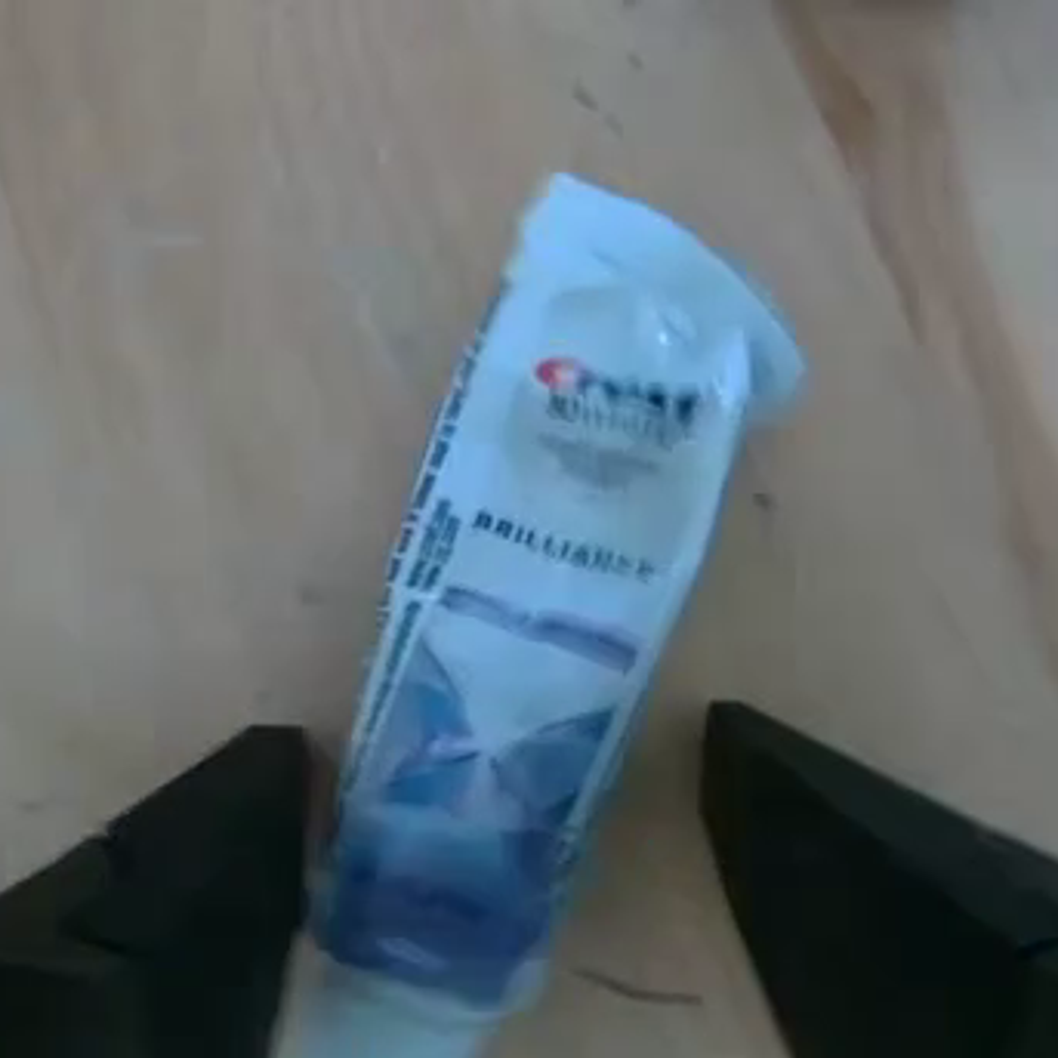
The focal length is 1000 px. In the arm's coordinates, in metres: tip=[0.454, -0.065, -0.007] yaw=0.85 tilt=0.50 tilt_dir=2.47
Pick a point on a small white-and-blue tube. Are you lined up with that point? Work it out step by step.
Small white-and-blue tube: pixel (544, 584)
Where the gripper would land: (501, 740)
Error right in the image ≈ 0.002 m
Error up in the image ≈ 0.014 m
Image right, in the arm's axes = (cos(yaw), sin(yaw)) = (cos(0.85), sin(0.85)) = (0.660, 0.751)
Image up, in the arm's axes = (-sin(yaw), cos(yaw)) = (-0.751, 0.660)
Move = error right × image right + error up × image up = 0.002 × (0.660, 0.751) + 0.014 × (-0.751, 0.660) = (-0.009, 0.011) m
Goal = tip + move = (0.454, -0.065) + (-0.009, 0.011) = (0.445, -0.054) m
Distance to move = √((-0.009)² + 0.011²) = 0.014 m
Lined up (within 0.02 m)? 0.014 < 0.02, so yes
